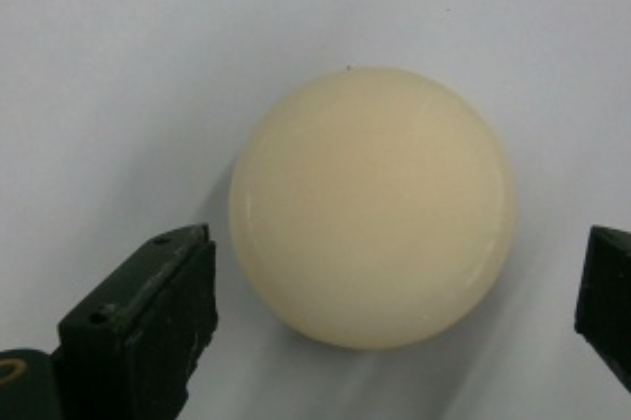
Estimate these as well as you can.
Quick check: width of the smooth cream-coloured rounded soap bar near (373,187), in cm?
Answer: Around 6.6 cm, I'd say.
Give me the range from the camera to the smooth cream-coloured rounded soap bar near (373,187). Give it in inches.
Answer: It's roughly 4.4 in from the lens.
